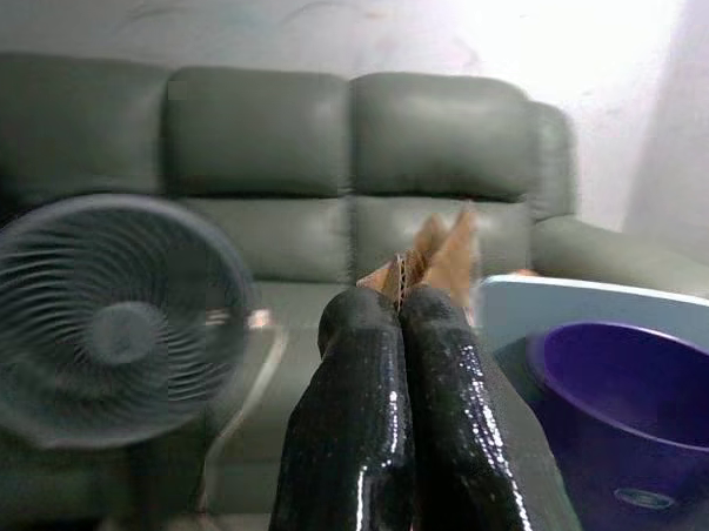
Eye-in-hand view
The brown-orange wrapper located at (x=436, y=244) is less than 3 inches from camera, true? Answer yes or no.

No.

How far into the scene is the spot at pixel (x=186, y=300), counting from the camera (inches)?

19.3

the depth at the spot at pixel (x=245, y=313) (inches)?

19.6

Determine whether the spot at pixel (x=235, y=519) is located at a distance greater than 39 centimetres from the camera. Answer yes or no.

Yes.

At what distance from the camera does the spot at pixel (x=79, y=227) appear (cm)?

42.0

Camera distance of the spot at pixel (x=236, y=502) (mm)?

905

